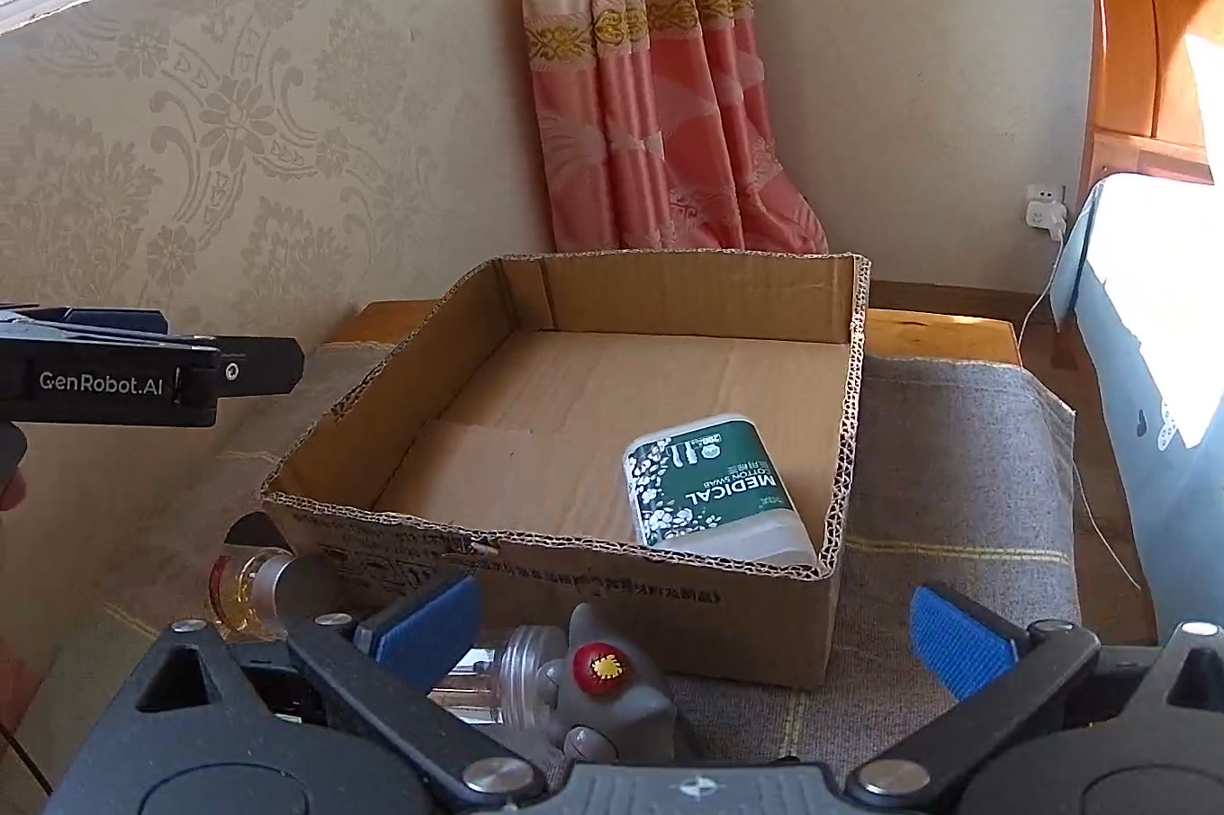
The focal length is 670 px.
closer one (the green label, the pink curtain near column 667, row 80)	The green label
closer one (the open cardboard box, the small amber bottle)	The open cardboard box
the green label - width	6 centimeters
